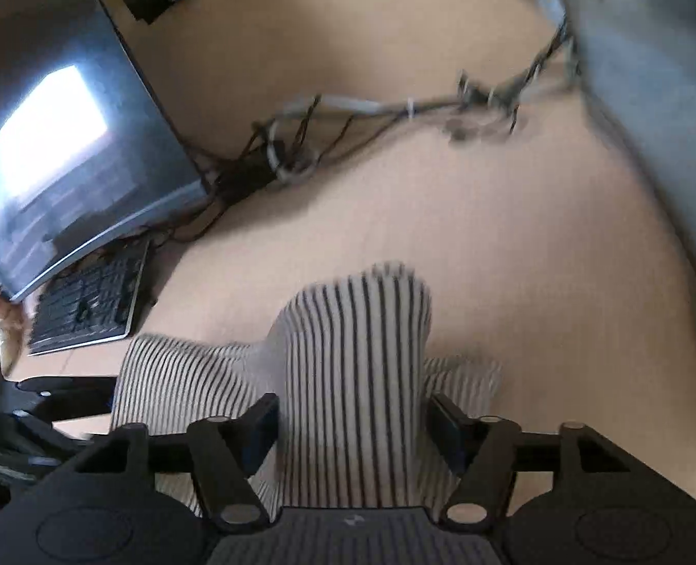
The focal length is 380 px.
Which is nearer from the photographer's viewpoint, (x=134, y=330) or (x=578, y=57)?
(x=578, y=57)

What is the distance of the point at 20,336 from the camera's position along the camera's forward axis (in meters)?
0.736

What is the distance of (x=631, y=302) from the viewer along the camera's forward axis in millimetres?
190

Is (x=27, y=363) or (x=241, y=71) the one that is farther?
(x=27, y=363)

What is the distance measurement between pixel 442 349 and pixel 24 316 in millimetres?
1150

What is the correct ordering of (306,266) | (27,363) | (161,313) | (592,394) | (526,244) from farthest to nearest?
(27,363) > (161,313) > (306,266) > (526,244) > (592,394)

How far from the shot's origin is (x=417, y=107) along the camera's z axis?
16.01 inches

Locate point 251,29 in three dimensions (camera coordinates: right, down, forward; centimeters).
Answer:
(-12.1, -32.4, 40.4)

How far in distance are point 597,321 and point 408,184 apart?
0.230m

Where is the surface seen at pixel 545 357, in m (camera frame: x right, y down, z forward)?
(0.113, 0.041, 0.199)

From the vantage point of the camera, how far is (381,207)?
0.363 meters

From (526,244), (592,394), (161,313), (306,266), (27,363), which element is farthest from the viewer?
(27,363)

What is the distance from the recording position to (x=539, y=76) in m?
0.345

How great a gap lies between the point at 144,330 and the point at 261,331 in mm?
195

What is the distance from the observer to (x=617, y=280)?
0.671 ft

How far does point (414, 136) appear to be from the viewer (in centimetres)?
43.1

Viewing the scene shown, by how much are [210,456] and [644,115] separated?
0.297 meters

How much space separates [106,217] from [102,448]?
42.7cm

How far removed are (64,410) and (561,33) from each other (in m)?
0.554

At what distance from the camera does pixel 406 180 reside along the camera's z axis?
1.239 ft

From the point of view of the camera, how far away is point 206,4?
0.379 metres

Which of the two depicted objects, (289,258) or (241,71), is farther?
(241,71)

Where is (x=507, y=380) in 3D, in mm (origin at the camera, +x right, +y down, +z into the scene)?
(91, 54, 201)
